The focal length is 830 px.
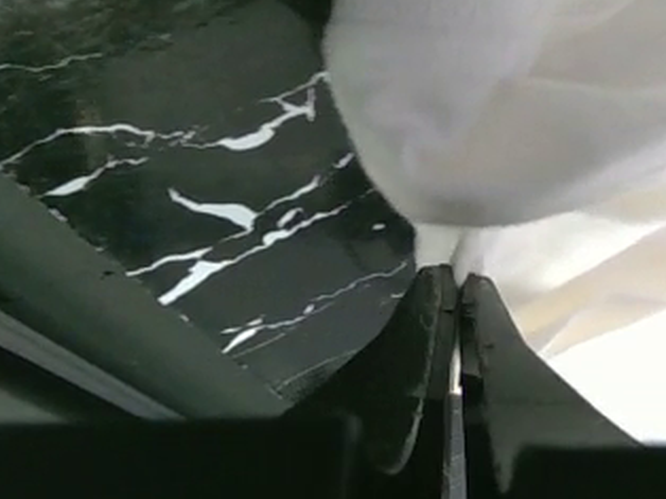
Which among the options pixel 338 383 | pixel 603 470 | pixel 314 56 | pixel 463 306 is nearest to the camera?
pixel 603 470

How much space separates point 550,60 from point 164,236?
8.9cm

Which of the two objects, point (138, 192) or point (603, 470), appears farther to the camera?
point (138, 192)

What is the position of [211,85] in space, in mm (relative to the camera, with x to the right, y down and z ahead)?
(-21, -28, 145)

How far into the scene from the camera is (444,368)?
0.335 feet

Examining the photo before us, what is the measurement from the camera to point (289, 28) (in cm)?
13.8

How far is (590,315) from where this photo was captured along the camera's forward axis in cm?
17.3

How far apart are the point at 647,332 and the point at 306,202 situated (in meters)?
0.084

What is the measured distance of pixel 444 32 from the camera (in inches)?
4.18

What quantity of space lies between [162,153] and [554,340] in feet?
0.281

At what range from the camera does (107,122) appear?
0.479 feet

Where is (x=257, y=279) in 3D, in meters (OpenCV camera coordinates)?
(-0.017, 0.007, 0.203)

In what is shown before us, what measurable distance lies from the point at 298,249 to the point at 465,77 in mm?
95

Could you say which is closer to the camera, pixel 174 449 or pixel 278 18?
pixel 174 449

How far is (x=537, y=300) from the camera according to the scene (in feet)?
0.539

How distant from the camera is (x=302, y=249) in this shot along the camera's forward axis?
0.197 meters

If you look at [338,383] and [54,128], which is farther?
[54,128]

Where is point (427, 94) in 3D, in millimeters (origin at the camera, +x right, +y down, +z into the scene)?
(12, -20, 107)

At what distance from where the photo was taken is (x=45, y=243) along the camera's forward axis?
0.172 m

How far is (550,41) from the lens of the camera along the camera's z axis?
5.04 inches

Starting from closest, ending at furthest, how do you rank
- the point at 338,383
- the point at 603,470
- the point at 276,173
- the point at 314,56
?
the point at 603,470 < the point at 338,383 < the point at 314,56 < the point at 276,173

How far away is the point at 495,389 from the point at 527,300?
0.075 metres

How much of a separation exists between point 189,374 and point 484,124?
0.496ft
